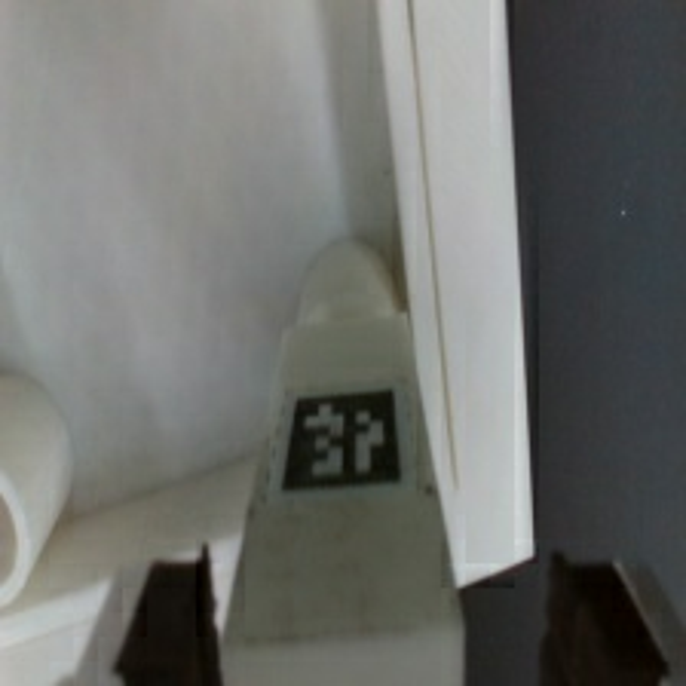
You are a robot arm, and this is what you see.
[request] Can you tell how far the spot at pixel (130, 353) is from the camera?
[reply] roughly 0.163 metres
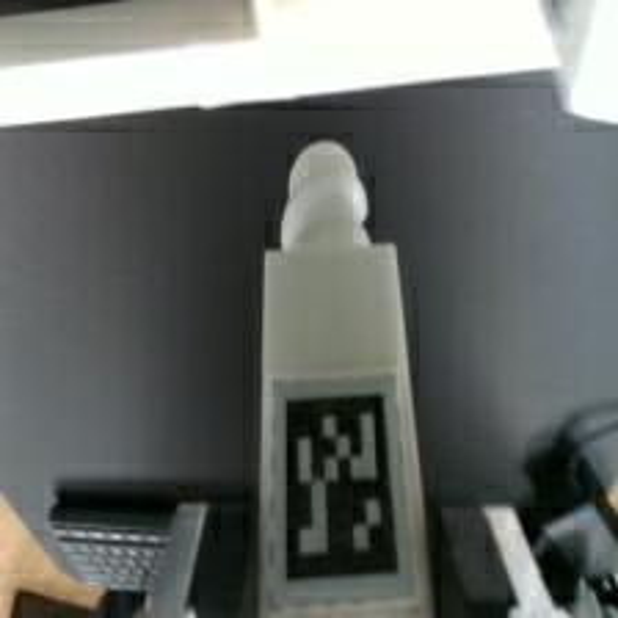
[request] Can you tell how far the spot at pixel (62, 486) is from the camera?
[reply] roughly 0.500 metres
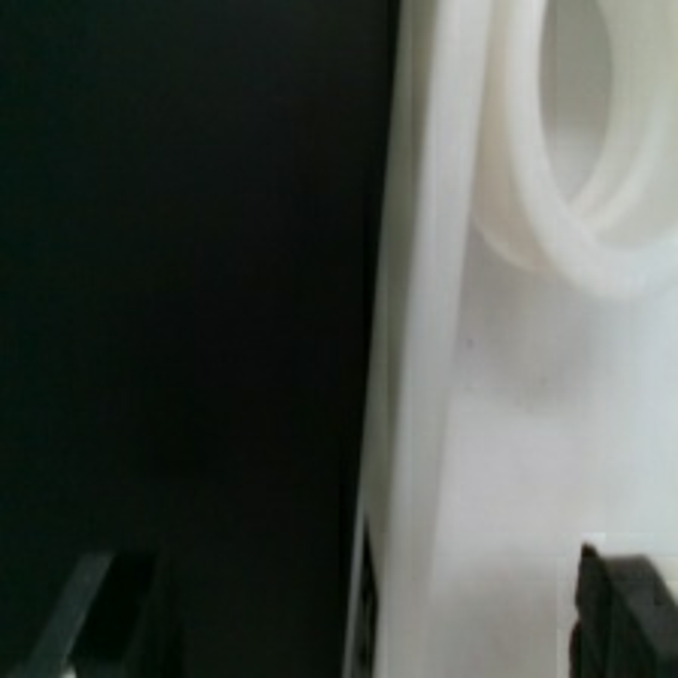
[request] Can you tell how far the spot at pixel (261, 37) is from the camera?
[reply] roughly 0.085 metres
